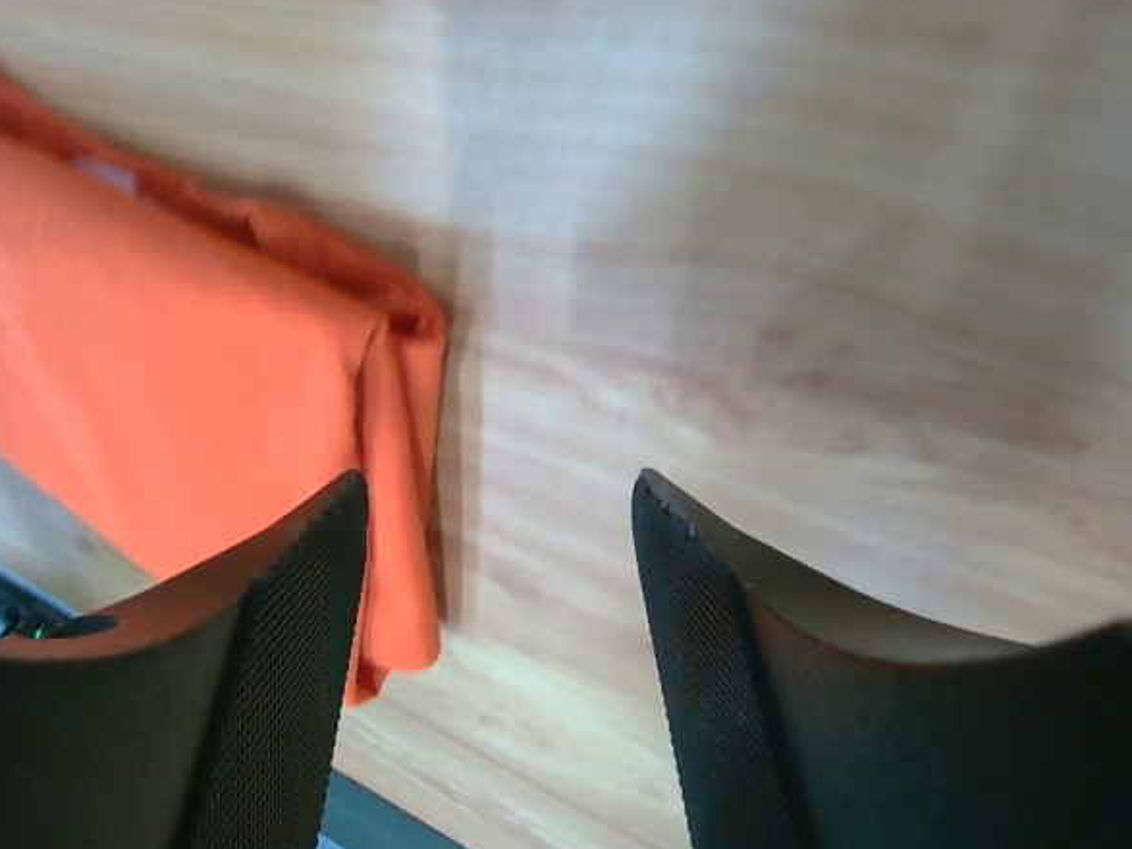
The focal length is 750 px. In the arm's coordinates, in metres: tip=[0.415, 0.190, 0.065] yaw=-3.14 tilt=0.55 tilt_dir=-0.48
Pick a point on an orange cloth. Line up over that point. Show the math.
Orange cloth: pixel (182, 354)
Spot straight below the gripper: (590, 377)
Gap right in the picture ≈ -0.109 m
Gap up in the picture ≈ -0.009 m, after correcting for the viewing angle (in raw pixels, the point is above the landing spot)
Picture right, in the arm's axes = (cos(yaw), sin(yaw)) = (cos(-3.14), sin(-3.14)) = (-1.000, -0.002)
Picture up, in the arm's axes = (-sin(yaw), cos(yaw)) = (0.002, -1.000)
Move = gap right · picture right + gap up · picture up = -0.109 · (-1.000, -0.002) + (-0.009) · (0.002, -1.000) = (0.109, 0.009) m
Goal = tip + move = (0.415, 0.190) + (0.109, 0.009) = (0.524, 0.199) m
Length of the move = √(0.109² + 0.009²) = 0.109 m
Lined up already (within 0.02 m)? 0.109 ≥ 0.02, so no
